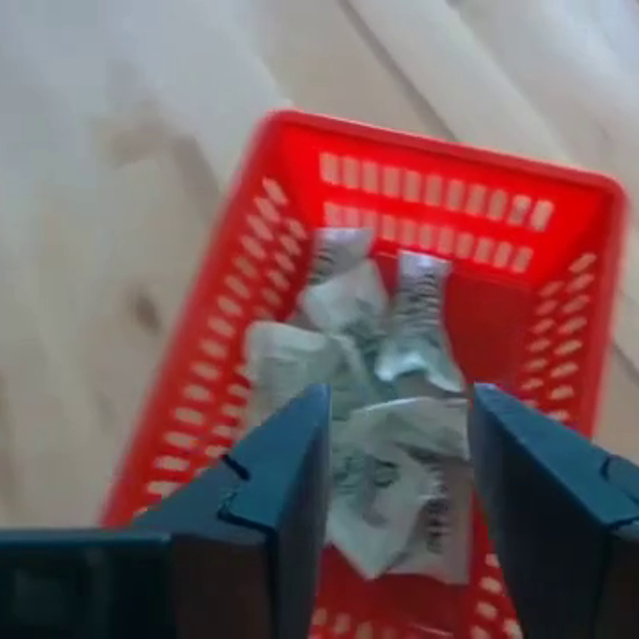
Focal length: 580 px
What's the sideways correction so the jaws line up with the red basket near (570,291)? right by 5.6 centimeters
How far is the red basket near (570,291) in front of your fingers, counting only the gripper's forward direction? approx. 7.6 centimeters
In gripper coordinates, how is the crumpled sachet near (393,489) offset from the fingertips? left by 0.0 centimeters, then down by 5.2 centimeters, then forward by 4.6 centimeters
